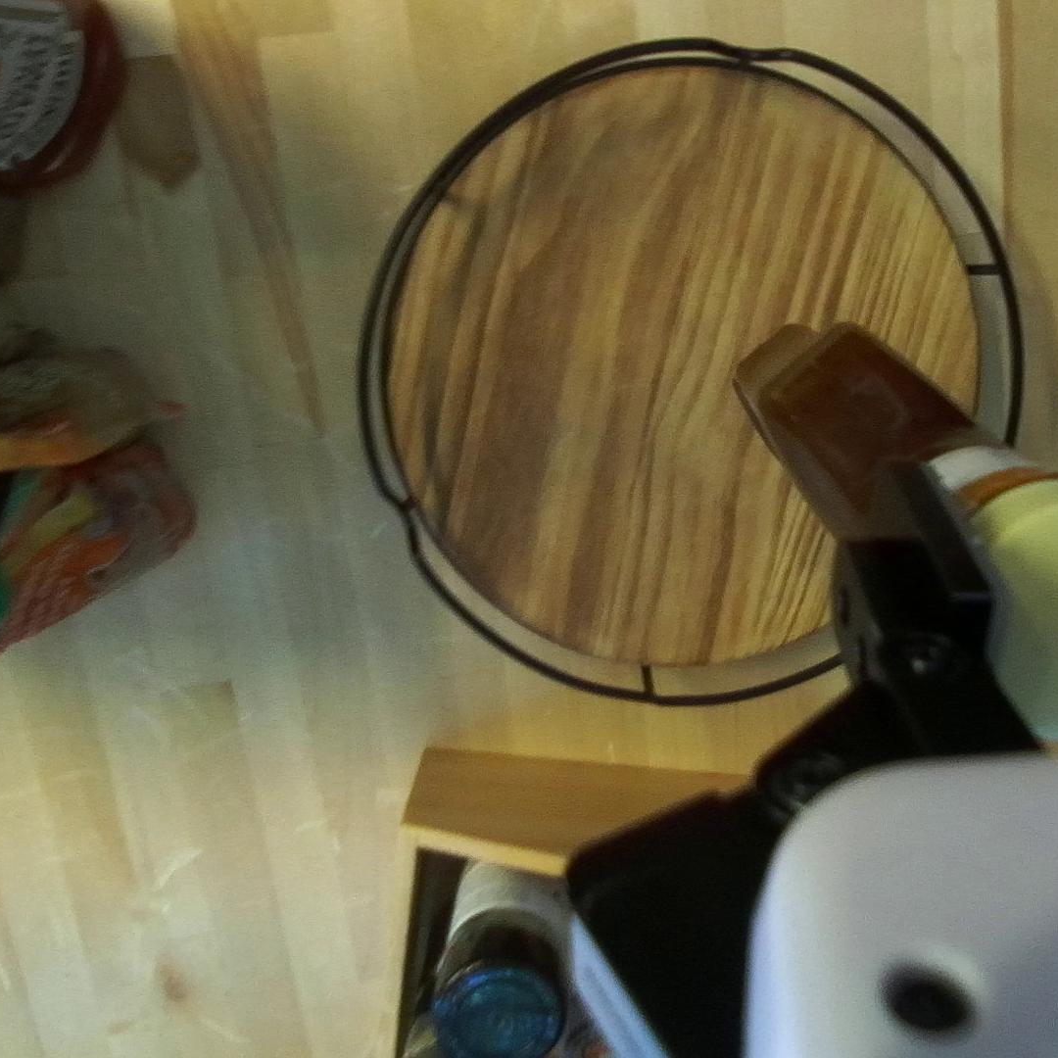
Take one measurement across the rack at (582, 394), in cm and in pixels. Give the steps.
Real size ~ 27.0 cm
Edges: (462, 618), (899, 106)
Apparent size = sqrt((899 - 462)**2 + (618 - 106)**2) = 673 px
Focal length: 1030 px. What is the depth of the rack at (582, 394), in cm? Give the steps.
Distance = focal length * real size / apparent size = 1030 * 27.0 / 673 = 41.3 cm
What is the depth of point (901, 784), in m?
0.093
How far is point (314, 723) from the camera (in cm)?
43.5
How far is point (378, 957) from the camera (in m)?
0.460
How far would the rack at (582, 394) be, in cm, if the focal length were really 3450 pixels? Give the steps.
Distance = focal length * real size / apparent size = 3450 * 27.0 / 673 = 138.4 cm
